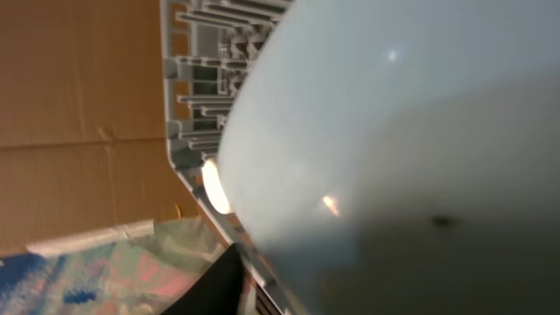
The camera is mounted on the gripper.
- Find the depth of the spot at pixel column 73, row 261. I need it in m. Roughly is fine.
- approximately 0.60 m
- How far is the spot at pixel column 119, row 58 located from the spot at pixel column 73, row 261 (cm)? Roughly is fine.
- approximately 44 cm
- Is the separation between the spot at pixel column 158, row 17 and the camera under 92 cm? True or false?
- true
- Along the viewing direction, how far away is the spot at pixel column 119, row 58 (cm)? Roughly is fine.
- approximately 55 cm
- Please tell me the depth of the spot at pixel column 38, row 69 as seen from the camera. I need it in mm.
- approximately 486 mm
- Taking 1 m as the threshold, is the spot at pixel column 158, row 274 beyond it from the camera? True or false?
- false
